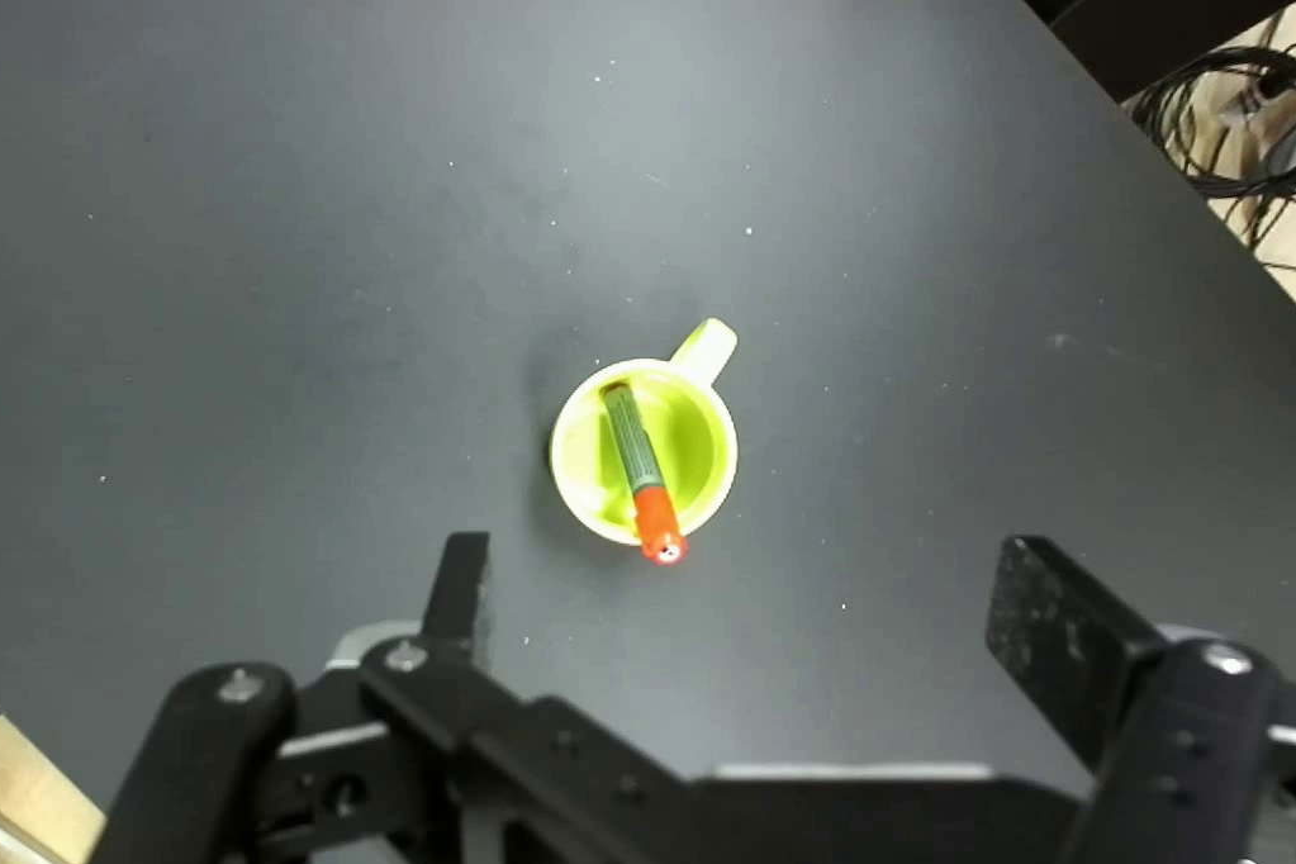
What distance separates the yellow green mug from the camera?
46.4 centimetres.
